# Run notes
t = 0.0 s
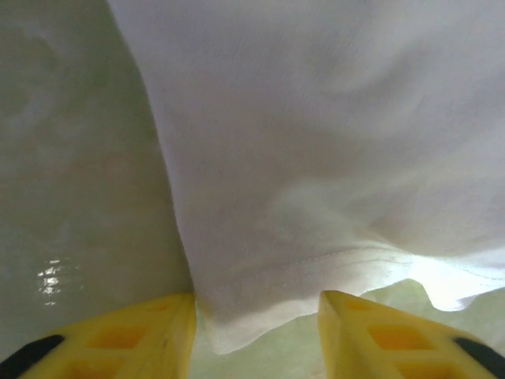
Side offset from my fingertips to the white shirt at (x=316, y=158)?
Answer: 1.6 cm to the right
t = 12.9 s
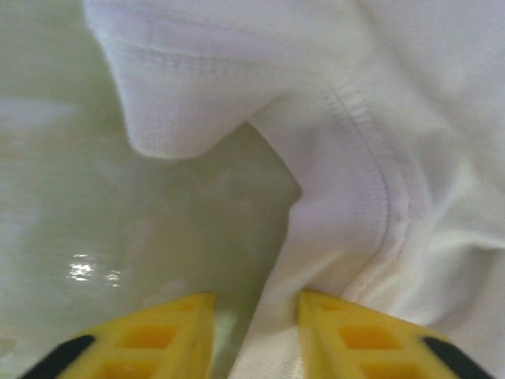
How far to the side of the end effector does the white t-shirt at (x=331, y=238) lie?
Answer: 2.1 cm to the right
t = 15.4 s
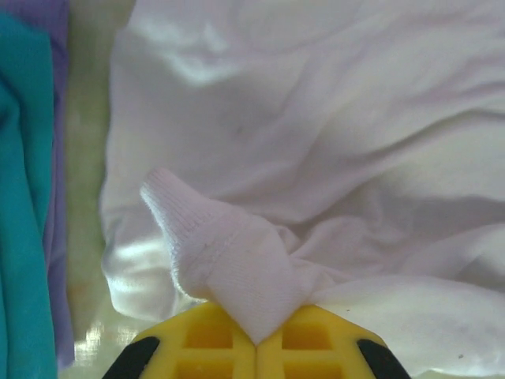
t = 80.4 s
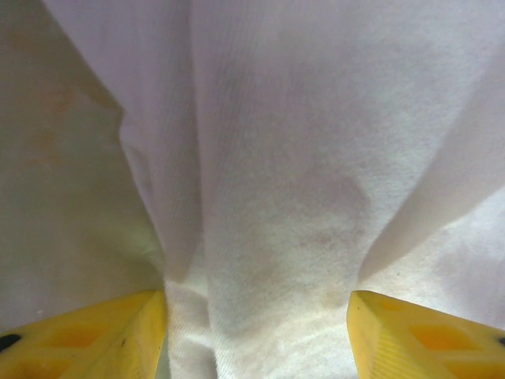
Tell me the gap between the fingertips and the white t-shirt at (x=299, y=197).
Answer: 3.0 cm
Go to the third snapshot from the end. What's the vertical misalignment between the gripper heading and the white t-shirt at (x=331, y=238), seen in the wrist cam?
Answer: 1.9 cm up
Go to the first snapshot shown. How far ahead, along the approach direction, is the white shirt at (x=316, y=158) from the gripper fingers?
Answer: 1.0 cm
